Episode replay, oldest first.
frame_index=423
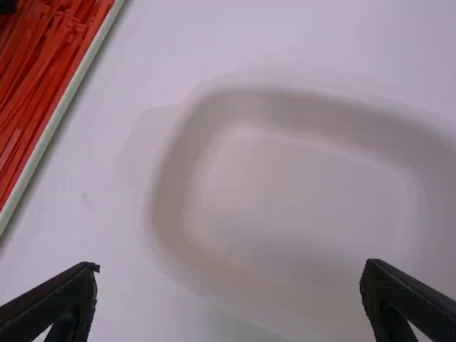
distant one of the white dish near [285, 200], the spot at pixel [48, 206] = The spot at pixel [48, 206].
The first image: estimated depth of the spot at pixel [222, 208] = 20.3 cm.
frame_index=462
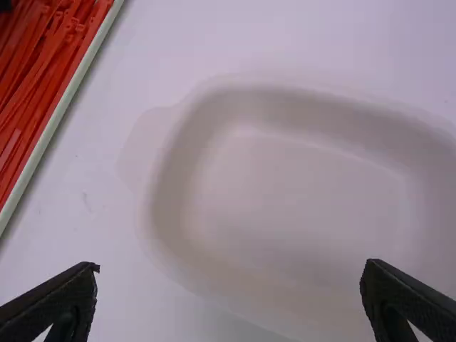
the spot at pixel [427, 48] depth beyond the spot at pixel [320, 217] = 3.1 cm.
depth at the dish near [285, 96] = 19.1 cm.
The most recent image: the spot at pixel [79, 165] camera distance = 23.6 cm.
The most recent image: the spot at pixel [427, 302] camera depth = 6.5 cm.
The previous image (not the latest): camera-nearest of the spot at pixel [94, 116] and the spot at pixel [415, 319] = The spot at pixel [415, 319].
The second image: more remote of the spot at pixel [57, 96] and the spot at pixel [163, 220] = The spot at pixel [57, 96].
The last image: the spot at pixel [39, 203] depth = 23.1 cm.
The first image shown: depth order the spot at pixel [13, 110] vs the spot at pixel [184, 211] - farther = The spot at pixel [13, 110].
